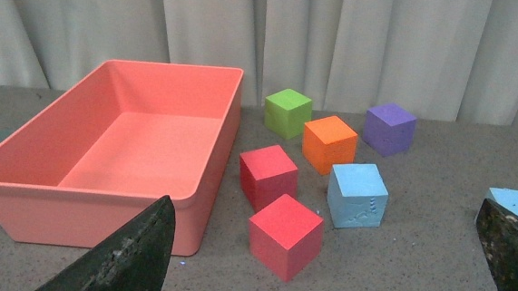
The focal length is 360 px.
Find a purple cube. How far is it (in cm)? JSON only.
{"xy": [390, 125], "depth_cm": 56.8}
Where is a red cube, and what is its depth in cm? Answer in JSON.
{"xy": [285, 228], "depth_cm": 38.2}
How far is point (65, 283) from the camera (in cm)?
6.6
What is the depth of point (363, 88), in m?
0.693
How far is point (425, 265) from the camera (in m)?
0.422
